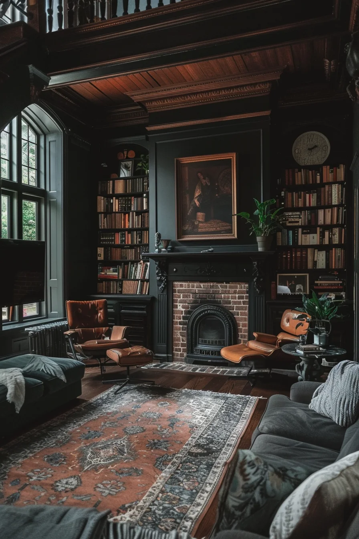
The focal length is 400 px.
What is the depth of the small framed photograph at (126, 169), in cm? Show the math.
Edges: (126, 161), (126, 177)
Physical size ≈ 27.7 cm
Size in the image = 177 - 161 = 16 px
Depth = focal length × physical size / size in the image = 400 × 27.7 / 16 = 692.5 cm
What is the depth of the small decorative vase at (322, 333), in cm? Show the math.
Edges: (323, 319), (323, 347)
Physical size ≈ 27.6 cm
Size in the image = 347 - 319 = 28 px
Depth = focal length × physical size / size in the image = 400 × 27.6 / 28 = 394.3 cm
